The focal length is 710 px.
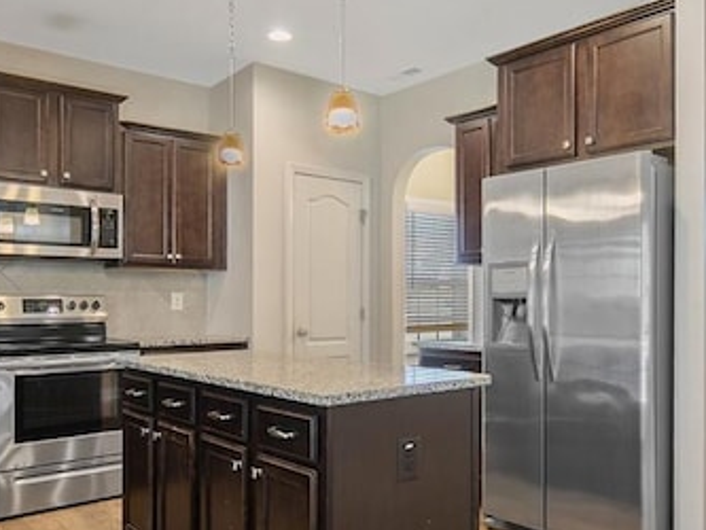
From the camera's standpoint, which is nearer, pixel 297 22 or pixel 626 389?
pixel 626 389

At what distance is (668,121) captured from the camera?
3.06 metres

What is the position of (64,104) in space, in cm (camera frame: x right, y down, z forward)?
(-177, -98, 466)

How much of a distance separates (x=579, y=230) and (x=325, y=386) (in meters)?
1.67

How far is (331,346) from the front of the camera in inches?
216

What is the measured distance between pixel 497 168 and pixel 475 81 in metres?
1.07

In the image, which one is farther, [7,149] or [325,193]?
[325,193]

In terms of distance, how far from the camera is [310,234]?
5.43m

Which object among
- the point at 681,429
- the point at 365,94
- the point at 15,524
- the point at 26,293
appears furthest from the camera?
the point at 365,94

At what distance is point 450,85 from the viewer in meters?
5.34

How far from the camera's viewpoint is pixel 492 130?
14.8 ft

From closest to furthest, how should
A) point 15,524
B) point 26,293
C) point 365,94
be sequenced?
point 15,524 < point 26,293 < point 365,94

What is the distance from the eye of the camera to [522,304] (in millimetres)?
3553

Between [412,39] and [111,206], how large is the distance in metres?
2.23

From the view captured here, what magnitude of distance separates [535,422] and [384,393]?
1563mm

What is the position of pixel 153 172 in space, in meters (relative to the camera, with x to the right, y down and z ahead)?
(-1.35, -0.62, 5.06)

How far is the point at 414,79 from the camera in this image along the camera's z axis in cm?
549

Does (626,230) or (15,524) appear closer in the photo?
(626,230)

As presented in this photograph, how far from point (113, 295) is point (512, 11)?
127 inches

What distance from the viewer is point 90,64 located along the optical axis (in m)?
5.13

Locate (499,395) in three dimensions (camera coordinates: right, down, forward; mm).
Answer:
(751, 668, 3545)

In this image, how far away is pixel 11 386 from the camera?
4058 mm

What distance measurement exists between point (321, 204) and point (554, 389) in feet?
8.99
